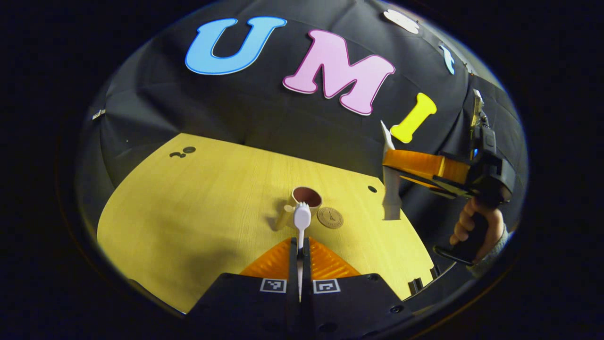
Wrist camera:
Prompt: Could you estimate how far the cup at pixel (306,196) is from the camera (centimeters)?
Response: ~38 centimeters.

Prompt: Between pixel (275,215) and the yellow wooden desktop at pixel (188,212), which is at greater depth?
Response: Pixel (275,215).

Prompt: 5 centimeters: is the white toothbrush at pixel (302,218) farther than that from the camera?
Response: Yes.

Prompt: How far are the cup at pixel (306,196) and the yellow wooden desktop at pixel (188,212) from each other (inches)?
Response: ~12 inches.

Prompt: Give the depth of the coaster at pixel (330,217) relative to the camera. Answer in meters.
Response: ~0.45 meters.

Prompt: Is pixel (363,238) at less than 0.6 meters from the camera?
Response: Yes.

